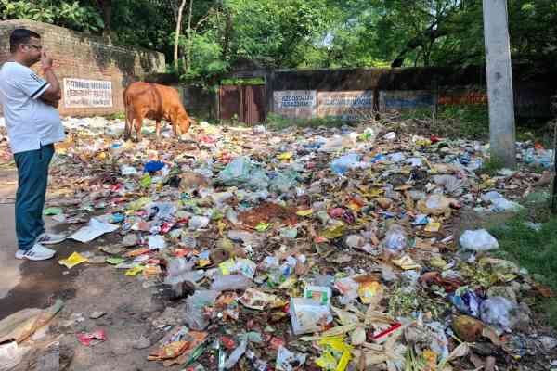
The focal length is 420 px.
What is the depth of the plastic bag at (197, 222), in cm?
402.1
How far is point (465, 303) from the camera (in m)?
2.668
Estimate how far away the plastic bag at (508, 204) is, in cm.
409.4
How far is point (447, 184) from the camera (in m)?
4.652
